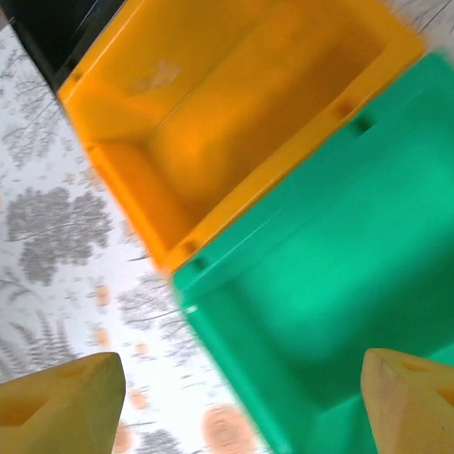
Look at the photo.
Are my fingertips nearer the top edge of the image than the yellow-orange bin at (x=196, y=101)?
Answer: no
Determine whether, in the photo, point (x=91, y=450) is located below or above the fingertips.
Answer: below
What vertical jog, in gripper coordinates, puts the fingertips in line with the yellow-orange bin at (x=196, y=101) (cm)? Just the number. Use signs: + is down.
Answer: -4.2
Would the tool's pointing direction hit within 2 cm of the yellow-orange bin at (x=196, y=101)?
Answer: no
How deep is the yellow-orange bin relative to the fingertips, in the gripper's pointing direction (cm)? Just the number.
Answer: 19.6
